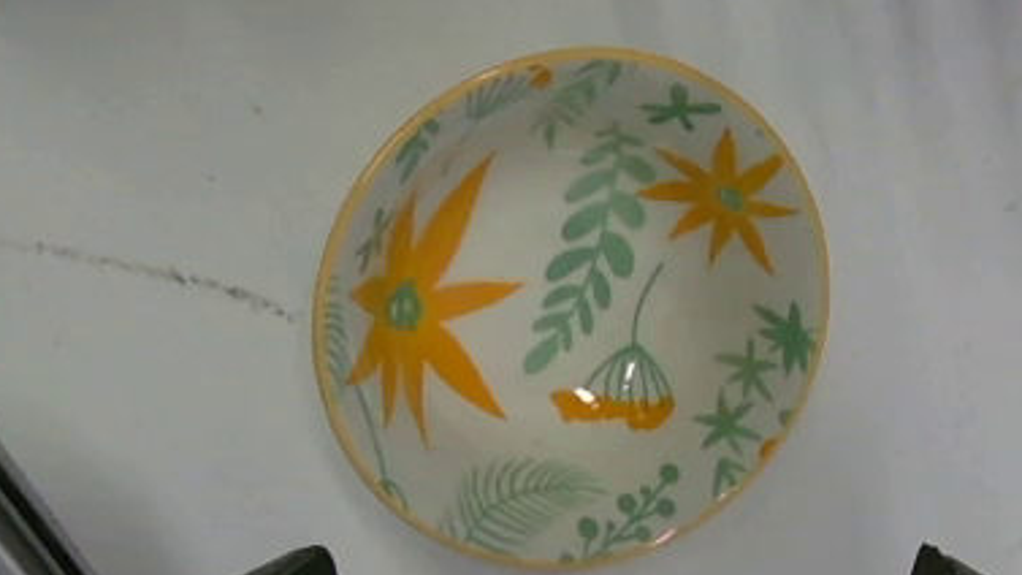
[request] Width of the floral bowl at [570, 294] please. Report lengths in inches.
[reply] It's about 4.7 in across.
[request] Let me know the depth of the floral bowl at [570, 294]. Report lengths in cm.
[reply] The floral bowl at [570, 294] sits about 28.4 cm away.
